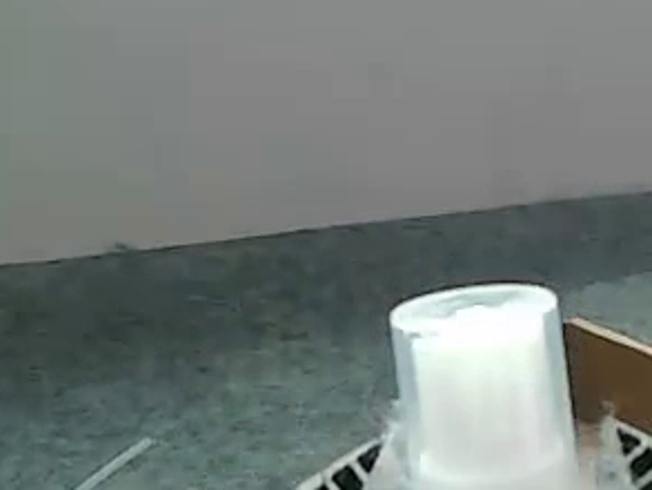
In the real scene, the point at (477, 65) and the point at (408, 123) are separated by 5.0 centimetres, point to point.
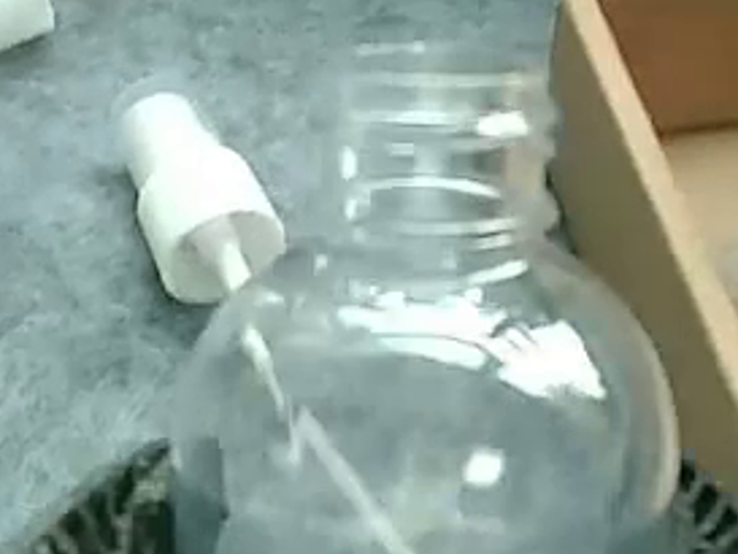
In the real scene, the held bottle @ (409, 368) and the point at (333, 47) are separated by 16.8 centimetres, point to point.
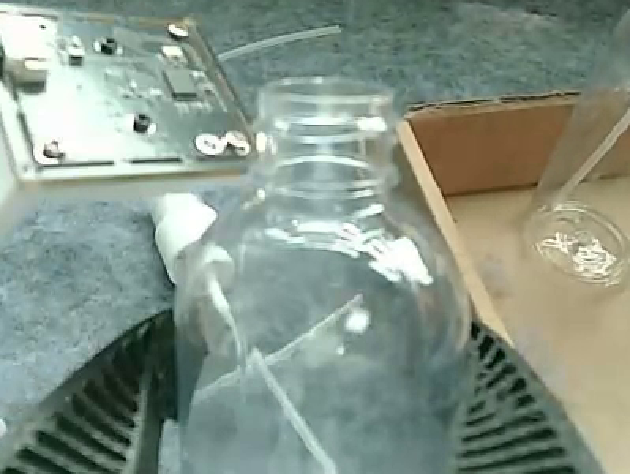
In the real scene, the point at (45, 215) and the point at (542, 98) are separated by 17.7 centimetres, point to point.
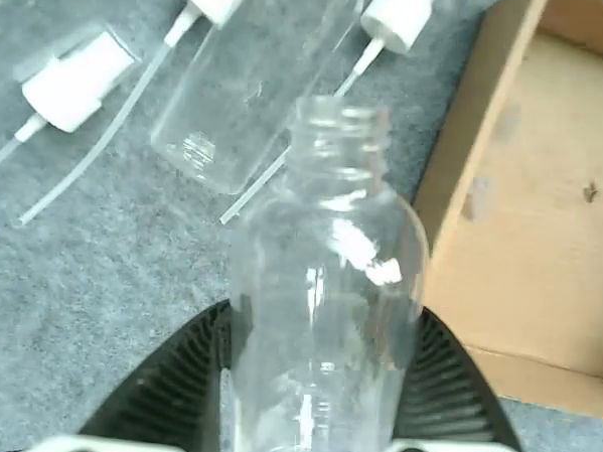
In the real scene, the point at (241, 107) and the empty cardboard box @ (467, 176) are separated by 9.8 centimetres, point to point.
